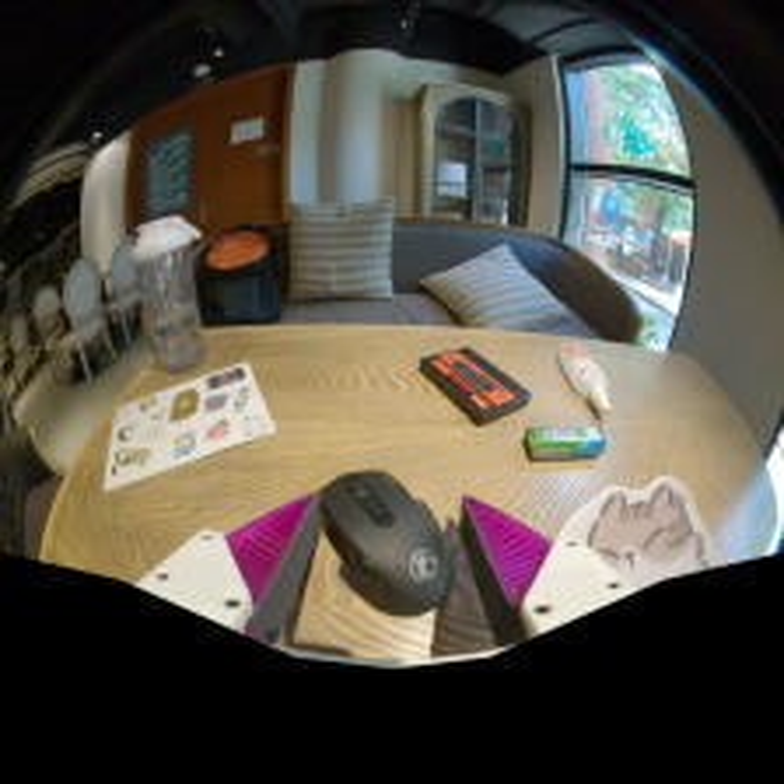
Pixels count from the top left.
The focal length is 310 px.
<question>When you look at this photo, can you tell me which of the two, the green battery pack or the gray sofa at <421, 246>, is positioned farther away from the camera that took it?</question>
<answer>The gray sofa</answer>
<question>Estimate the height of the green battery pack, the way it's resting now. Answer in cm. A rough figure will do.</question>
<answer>2 centimeters</answer>
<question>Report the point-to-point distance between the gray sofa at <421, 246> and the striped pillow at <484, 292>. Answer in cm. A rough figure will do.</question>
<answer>34 centimeters</answer>
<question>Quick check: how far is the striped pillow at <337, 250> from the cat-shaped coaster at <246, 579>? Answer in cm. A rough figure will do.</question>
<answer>120 centimeters</answer>
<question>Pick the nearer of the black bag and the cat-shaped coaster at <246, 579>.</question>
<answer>The cat-shaped coaster</answer>
